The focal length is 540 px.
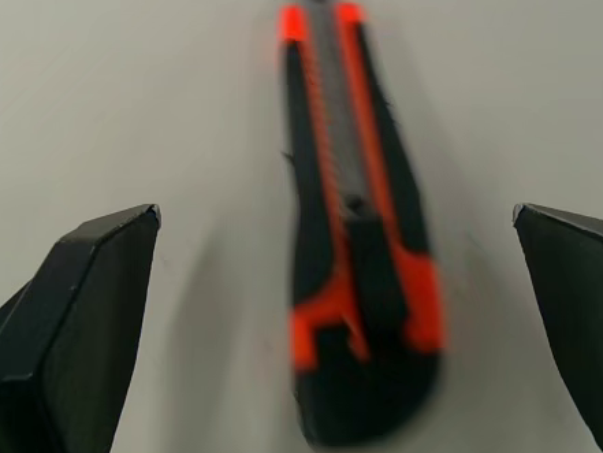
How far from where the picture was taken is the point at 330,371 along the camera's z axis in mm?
124

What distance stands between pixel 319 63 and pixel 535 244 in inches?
3.59

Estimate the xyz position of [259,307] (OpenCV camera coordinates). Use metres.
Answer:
(-0.011, 0.020, 0.139)

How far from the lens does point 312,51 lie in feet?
0.54

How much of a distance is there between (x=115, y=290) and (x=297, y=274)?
6.0 cm

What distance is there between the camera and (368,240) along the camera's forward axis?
13.1 centimetres

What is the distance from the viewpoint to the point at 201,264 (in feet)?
0.47

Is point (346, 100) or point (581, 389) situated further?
point (346, 100)

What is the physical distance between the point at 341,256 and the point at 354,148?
0.03 metres

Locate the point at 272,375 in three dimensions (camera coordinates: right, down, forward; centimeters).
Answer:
(-0.7, 3.6, 13.3)

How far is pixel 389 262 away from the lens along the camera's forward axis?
0.13m

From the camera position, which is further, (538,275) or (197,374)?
(197,374)

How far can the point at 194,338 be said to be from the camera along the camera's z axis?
5.37 inches

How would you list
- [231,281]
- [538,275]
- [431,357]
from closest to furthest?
[538,275]
[431,357]
[231,281]

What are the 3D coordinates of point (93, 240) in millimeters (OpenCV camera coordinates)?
(-29, 2, 75)

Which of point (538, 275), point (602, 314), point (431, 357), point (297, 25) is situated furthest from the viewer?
point (297, 25)

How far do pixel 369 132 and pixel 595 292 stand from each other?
0.269 feet

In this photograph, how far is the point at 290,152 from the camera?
0.503 feet

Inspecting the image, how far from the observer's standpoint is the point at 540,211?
9.7cm

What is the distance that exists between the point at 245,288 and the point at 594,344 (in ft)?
0.28

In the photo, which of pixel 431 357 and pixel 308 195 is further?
pixel 308 195

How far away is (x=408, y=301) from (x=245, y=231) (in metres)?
0.05

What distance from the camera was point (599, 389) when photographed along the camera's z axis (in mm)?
78
